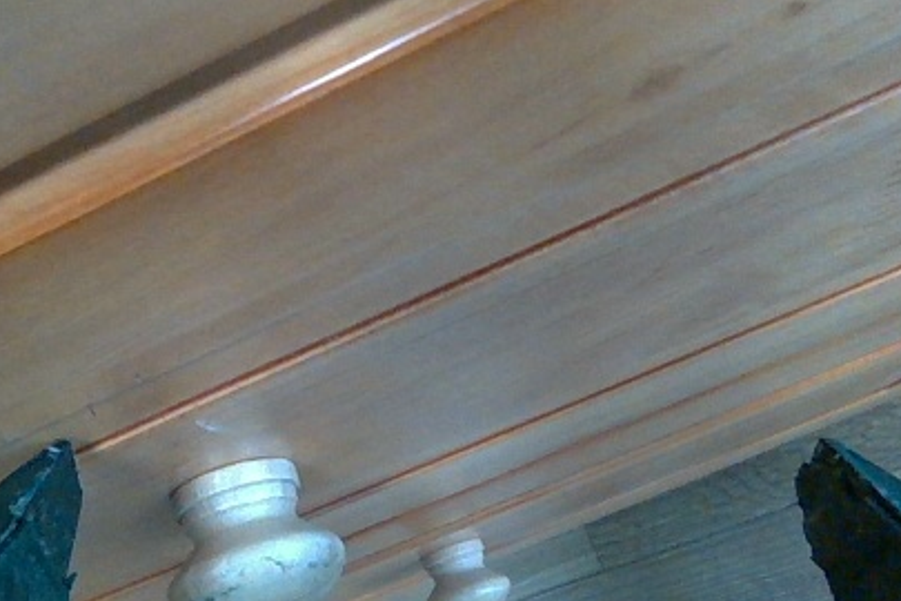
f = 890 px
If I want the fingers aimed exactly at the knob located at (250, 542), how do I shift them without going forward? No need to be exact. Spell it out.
left: two centimetres / down: two centimetres
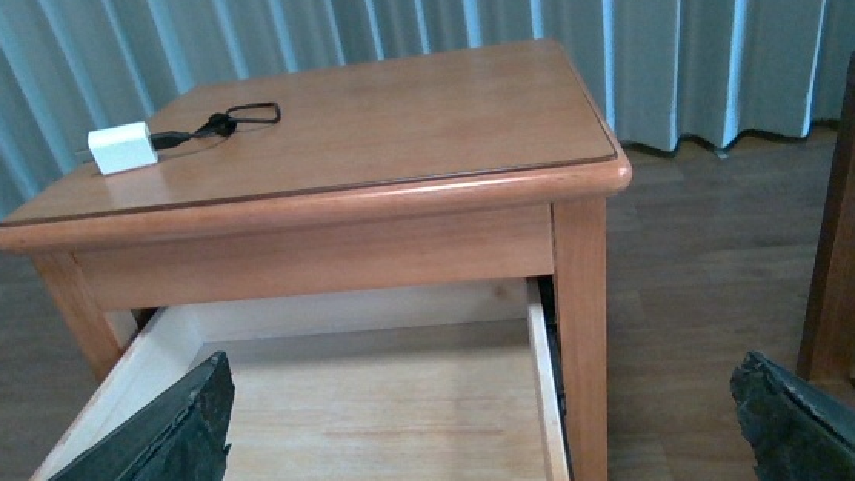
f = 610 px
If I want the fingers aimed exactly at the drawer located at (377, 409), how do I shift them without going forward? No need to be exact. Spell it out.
left: five centimetres / down: thirty-two centimetres
